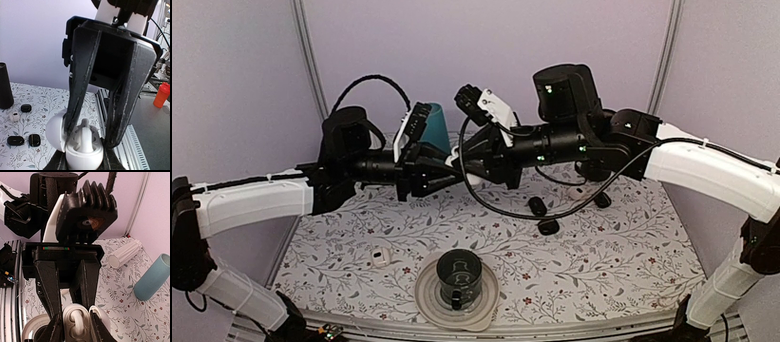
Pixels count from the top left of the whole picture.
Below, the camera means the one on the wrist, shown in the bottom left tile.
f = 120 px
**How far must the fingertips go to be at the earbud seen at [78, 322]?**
About 0.5 cm straight-line.

